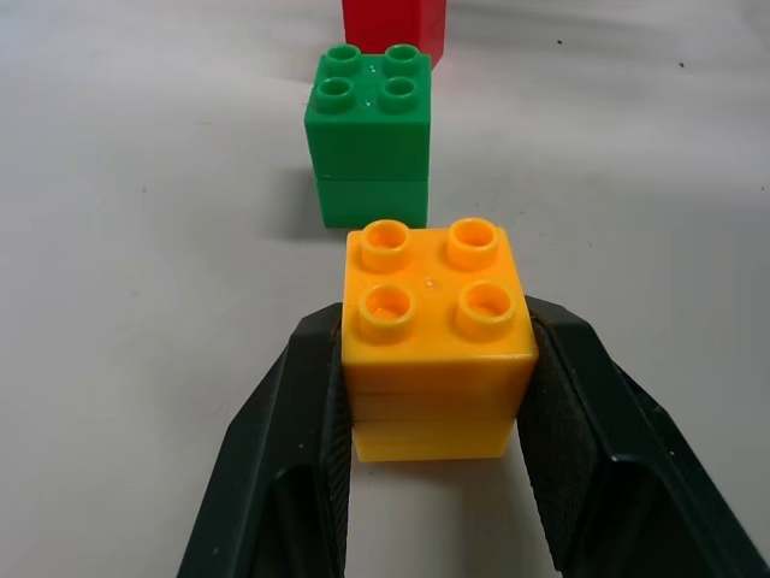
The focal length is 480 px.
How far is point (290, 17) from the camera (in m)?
0.22
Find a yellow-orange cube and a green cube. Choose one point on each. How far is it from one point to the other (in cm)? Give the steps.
Yellow-orange cube: at (437, 338), depth ≈ 7.6 cm
Green cube: at (367, 140), depth ≈ 11.7 cm
Difference in the image plane ≈ 4.7 cm
Depth difference = 11.7 − 7.6 = 4.1 cm
Total distance = √(difference in the image plane² + depth difference²) = √(4.7² + 4.1²) = 6.2 cm
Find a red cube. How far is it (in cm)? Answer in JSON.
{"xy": [395, 25], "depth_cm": 16.1}
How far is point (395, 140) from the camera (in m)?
0.12
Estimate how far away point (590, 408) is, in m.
0.06
